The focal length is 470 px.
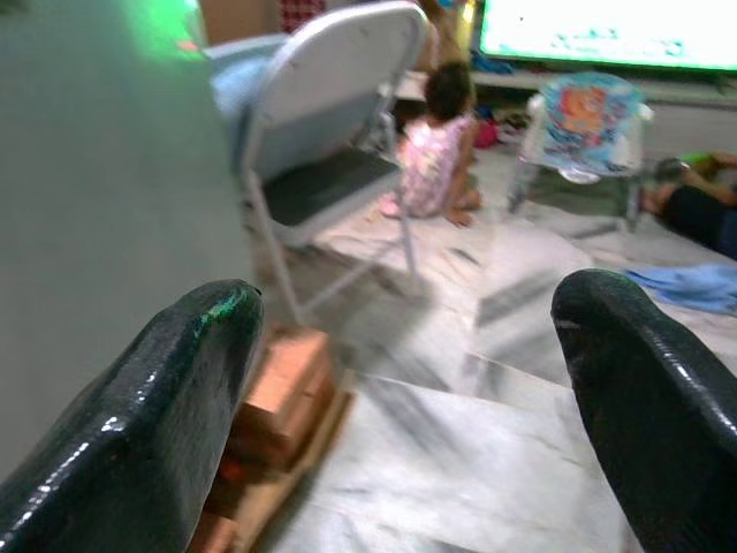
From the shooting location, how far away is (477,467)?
903 mm

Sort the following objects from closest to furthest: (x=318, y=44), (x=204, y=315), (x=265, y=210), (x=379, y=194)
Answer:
(x=204, y=315), (x=318, y=44), (x=265, y=210), (x=379, y=194)

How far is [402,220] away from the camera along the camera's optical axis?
119.8cm

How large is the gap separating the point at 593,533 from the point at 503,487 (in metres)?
0.161

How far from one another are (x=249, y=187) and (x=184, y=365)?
795mm

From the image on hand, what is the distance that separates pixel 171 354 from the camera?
66mm

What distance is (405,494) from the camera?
0.863m

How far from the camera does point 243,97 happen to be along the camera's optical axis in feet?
2.366

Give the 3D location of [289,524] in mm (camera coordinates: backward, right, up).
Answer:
(-821, -138, -445)

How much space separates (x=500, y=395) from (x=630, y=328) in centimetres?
102.7

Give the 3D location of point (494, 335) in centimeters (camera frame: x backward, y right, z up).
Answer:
(-118.0, 32.0, -16.1)

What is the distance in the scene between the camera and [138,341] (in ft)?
0.224

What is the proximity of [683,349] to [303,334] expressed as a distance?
875 millimetres

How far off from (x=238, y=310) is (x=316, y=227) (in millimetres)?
824

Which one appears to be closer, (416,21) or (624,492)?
(624,492)

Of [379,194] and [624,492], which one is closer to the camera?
[624,492]

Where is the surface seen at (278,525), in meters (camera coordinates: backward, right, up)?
(-0.818, -0.157, -0.445)

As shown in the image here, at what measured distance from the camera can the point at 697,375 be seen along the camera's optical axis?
0.064m

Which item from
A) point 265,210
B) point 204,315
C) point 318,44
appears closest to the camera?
point 204,315

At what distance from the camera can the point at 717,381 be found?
0.063 m

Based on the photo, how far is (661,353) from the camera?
68 mm

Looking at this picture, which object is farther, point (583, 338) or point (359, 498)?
point (359, 498)
